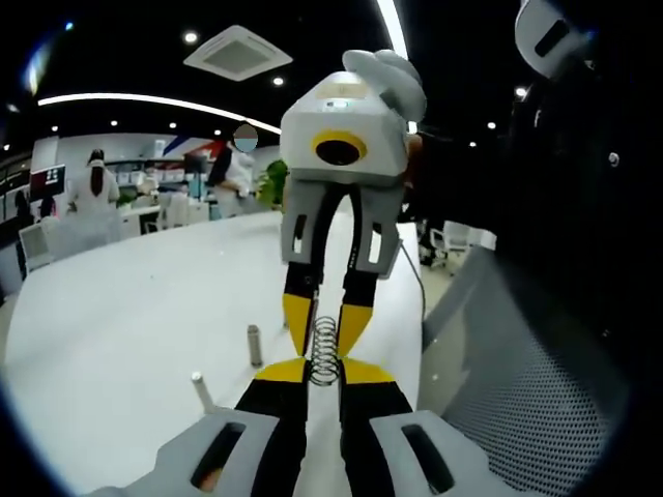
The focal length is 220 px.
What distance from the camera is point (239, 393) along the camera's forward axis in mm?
189

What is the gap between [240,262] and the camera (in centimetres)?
59.5

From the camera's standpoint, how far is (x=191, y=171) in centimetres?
342.4

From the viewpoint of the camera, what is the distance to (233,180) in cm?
151.4

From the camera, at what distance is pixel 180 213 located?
239.3 centimetres

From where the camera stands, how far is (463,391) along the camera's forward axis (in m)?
0.17

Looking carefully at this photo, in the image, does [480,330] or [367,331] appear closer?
[480,330]

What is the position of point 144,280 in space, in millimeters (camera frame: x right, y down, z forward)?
(-457, 61, 399)

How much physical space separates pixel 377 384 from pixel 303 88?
4.19 m

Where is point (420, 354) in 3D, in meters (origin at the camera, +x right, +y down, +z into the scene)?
(0.133, 0.145, 0.277)

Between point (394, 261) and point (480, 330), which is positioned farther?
point (480, 330)

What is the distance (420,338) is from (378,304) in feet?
0.39

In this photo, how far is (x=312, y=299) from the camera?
149mm

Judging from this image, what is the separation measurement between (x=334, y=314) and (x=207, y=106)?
488.6 cm

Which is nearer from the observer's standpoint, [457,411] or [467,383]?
[457,411]

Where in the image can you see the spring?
(324, 350)

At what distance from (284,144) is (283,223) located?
6.2 centimetres

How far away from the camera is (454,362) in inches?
9.03
